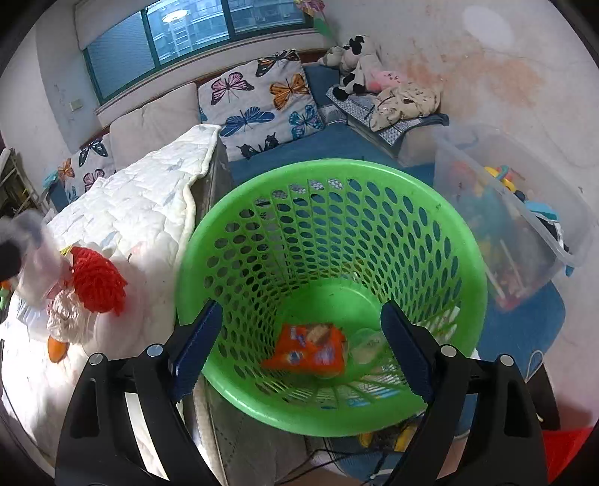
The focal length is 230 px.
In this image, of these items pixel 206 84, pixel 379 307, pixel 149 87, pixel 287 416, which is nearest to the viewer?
pixel 287 416

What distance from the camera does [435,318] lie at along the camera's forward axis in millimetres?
194

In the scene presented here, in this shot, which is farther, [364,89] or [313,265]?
[364,89]

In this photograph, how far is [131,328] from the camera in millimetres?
157

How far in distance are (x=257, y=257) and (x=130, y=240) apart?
178mm

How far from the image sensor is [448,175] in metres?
0.436

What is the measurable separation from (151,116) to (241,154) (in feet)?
1.792

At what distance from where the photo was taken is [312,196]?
0.292 metres

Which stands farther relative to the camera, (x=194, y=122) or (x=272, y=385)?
(x=194, y=122)

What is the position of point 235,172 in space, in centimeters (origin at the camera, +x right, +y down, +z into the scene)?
(-29.1, -30.5, 96.7)

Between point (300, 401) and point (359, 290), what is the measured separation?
0.943 feet

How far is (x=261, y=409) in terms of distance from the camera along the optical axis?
11.3cm

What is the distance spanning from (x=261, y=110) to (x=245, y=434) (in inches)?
44.99

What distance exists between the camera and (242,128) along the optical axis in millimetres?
979

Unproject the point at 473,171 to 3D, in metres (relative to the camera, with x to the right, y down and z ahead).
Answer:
(0.340, -0.138, 0.347)

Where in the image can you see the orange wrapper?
(307, 350)

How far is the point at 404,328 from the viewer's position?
8.6cm

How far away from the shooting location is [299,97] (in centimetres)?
98.8
